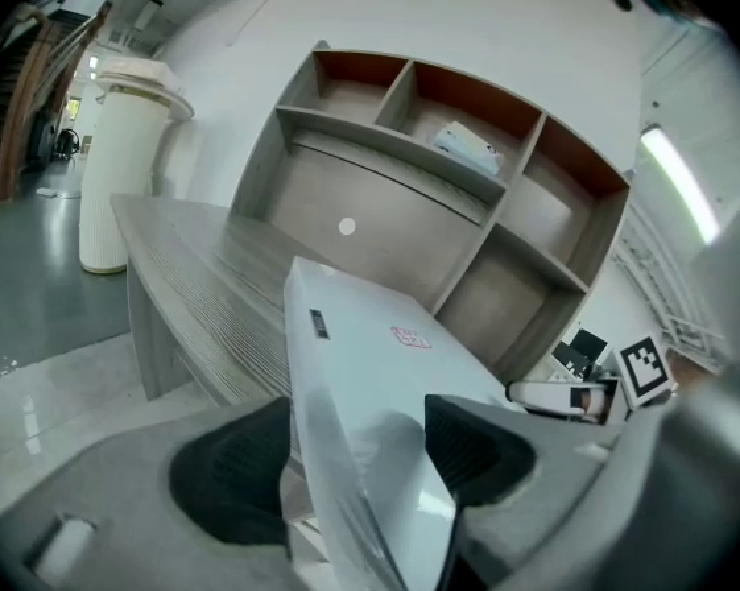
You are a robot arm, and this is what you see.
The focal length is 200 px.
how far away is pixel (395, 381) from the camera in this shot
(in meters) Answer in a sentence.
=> In this image, the depth of pixel (395, 381) is roughly 0.133 m.
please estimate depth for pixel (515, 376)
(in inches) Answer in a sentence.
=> Measured from the camera, pixel (515, 376) is 14.8 in away.
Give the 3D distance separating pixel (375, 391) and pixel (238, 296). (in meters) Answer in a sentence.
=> The segment joining pixel (375, 391) and pixel (238, 296) has a length of 0.198 m.
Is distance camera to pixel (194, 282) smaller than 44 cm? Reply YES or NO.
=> YES
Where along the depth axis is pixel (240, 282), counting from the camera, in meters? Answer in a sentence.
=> Pixel (240, 282) has a depth from the camera of 0.238 m.
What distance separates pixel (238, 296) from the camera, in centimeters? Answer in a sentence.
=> Looking through the camera, pixel (238, 296) is about 21.3 cm away.
